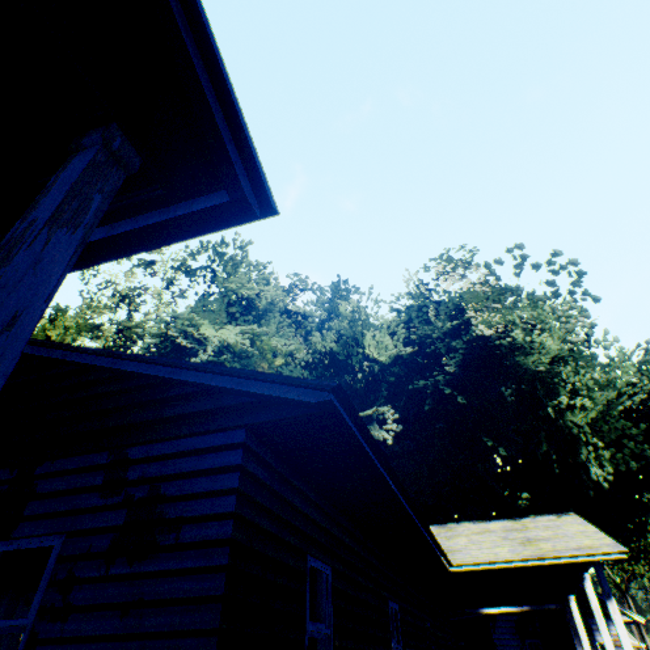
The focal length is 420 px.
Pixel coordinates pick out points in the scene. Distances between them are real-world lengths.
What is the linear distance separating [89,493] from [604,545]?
12.3 metres

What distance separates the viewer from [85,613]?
14.5 feet

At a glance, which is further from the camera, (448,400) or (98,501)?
(448,400)

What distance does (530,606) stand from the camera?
1949 cm

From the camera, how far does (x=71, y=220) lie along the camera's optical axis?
1819 mm

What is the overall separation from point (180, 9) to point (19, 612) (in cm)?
1566

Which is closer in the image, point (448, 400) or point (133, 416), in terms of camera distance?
point (133, 416)

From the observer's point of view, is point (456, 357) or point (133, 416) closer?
point (133, 416)

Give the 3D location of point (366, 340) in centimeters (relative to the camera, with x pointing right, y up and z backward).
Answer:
(209, -69, -2111)

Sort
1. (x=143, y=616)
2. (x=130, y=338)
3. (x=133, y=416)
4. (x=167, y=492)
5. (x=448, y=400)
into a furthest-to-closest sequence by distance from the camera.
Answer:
(x=130, y=338)
(x=448, y=400)
(x=133, y=416)
(x=167, y=492)
(x=143, y=616)

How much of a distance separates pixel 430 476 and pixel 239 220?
77.3ft

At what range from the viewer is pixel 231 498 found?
460 centimetres

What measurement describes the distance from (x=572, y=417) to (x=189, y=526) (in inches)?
689

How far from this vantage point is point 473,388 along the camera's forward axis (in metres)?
20.1

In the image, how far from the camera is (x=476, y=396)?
1918 centimetres

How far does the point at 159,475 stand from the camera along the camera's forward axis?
507 cm

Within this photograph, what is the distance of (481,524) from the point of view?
16.3 metres

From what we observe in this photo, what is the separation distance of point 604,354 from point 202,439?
2134cm

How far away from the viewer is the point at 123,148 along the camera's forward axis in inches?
86.4

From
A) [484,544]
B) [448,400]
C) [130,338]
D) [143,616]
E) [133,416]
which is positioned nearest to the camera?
[143,616]

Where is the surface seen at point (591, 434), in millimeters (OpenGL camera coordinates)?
(10742, -4346, -16982)

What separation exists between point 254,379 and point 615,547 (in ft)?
37.8

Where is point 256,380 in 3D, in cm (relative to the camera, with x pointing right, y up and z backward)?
(-75, -59, -471)
